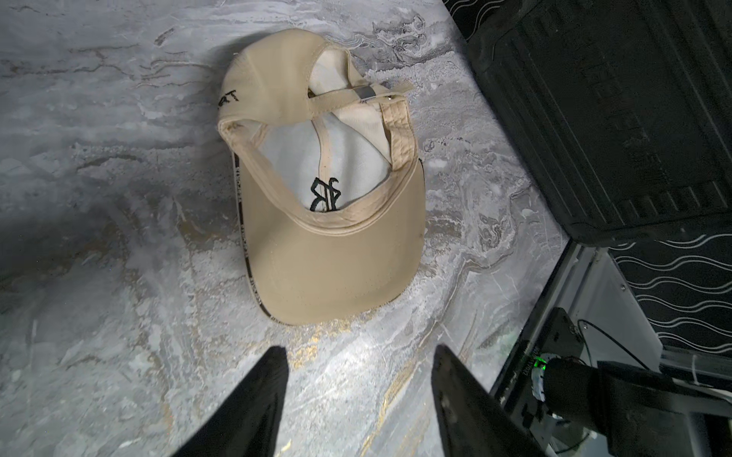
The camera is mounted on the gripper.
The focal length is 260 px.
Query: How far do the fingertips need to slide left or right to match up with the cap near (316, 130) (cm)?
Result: 4.6 cm left
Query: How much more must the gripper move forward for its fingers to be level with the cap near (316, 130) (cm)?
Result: 21.7 cm
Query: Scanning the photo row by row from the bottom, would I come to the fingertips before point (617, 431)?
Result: no
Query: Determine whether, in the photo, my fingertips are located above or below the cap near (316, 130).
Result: below
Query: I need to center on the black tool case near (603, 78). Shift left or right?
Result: right
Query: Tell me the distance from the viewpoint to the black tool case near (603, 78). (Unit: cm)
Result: 30.0 cm
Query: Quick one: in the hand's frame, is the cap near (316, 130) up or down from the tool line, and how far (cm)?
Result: 4.1 cm up
